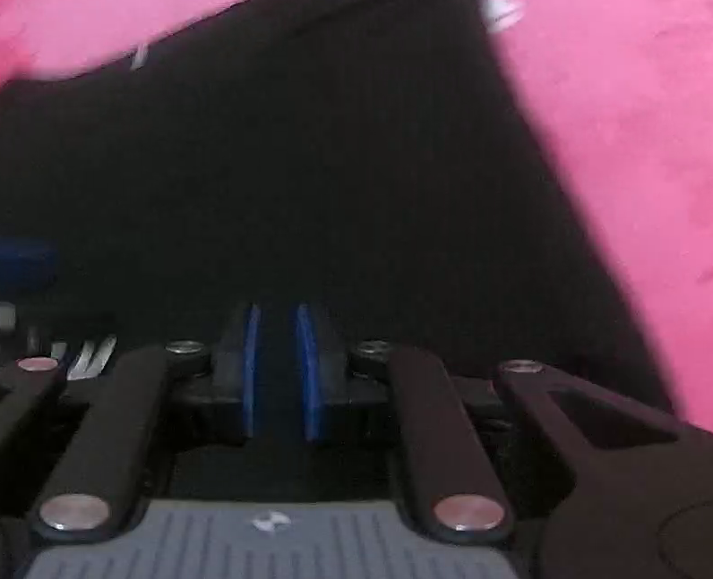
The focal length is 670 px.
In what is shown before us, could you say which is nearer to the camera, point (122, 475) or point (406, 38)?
point (122, 475)

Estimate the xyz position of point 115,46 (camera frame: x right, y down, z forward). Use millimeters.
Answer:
(-140, -141, 355)

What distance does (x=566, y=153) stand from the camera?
199 millimetres

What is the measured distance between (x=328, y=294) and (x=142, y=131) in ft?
0.47

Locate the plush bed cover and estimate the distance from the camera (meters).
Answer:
[708,145], 0.185 meters

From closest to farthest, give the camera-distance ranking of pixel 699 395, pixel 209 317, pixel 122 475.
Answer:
1. pixel 122 475
2. pixel 699 395
3. pixel 209 317

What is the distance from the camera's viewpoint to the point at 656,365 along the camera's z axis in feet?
0.49

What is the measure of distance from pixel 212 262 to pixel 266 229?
0.83 inches

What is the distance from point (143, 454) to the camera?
2.77 inches

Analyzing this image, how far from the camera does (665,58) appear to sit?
211 mm

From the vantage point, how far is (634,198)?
0.600 ft

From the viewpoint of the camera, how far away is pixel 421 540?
0.201ft

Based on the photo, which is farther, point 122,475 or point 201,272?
point 201,272

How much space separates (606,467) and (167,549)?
0.05 meters

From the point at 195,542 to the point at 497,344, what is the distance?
0.12 m

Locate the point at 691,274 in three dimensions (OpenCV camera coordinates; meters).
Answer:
(0.090, -0.001, 0.165)

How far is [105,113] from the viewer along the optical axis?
0.30 metres

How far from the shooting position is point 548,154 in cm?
19.1
